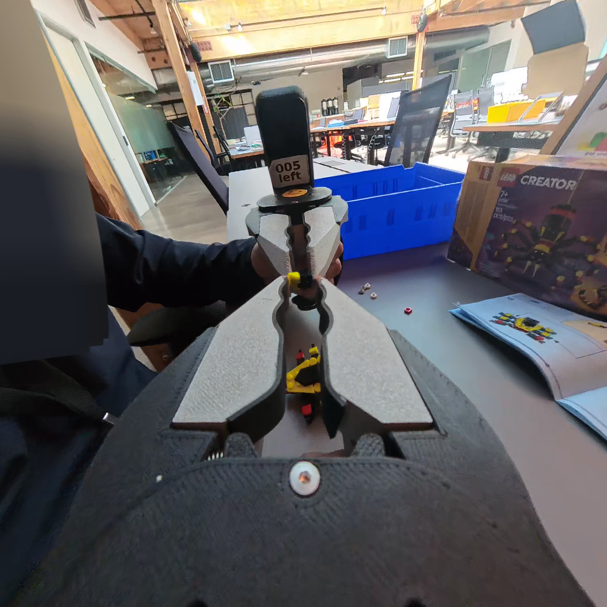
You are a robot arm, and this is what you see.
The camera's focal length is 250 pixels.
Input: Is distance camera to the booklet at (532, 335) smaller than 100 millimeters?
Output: No.
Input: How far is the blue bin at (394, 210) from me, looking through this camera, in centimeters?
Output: 39.8 centimeters or so.
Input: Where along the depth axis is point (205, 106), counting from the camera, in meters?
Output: 4.652 meters.
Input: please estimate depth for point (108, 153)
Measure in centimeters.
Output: 377.9 centimeters or so.
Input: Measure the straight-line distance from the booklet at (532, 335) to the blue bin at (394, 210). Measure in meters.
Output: I get 0.248 meters.
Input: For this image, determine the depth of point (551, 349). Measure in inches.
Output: Its depth is about 8.7 inches.
